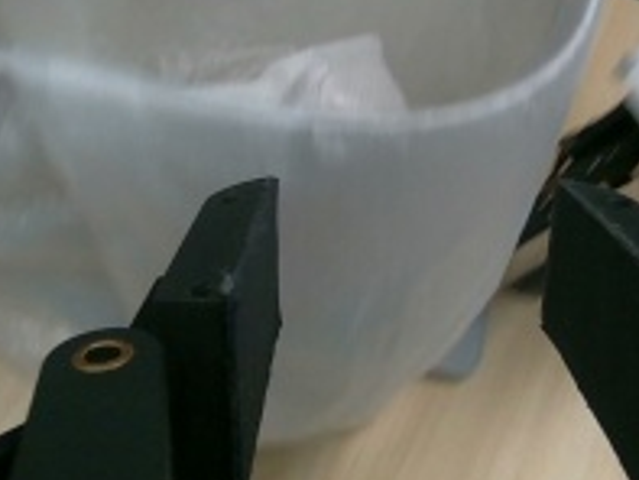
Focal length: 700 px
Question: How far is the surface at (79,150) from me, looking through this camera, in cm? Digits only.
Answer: 15.2

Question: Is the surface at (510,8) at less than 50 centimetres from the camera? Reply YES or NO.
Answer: YES

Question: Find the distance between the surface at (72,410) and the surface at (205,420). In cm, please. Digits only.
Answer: 1.8

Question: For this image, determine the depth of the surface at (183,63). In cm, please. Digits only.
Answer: 31.2

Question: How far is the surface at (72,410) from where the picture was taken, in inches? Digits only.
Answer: 2.4

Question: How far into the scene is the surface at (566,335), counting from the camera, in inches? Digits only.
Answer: 3.8

